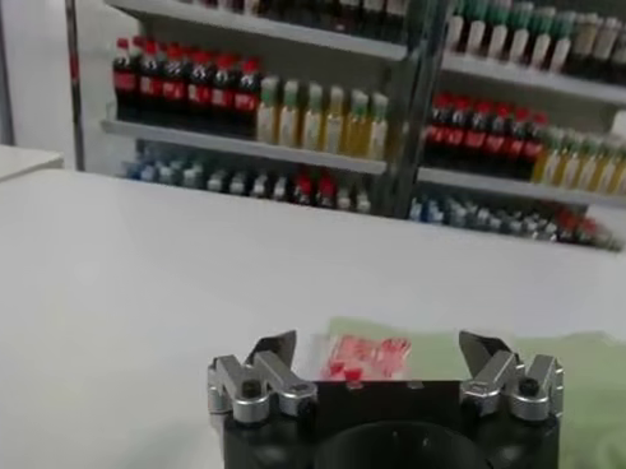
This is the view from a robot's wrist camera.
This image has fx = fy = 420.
The image puts the graphic at pixel 357,357 at a depth of 284 millimetres.
Relative to point 12,418, point 218,131 is further back by 1131 millimetres.
From where the picture was taken, point 96,246 is about 401 millimetres away.
Comparing point 302,120 and point 343,216, the more distant object is point 302,120.
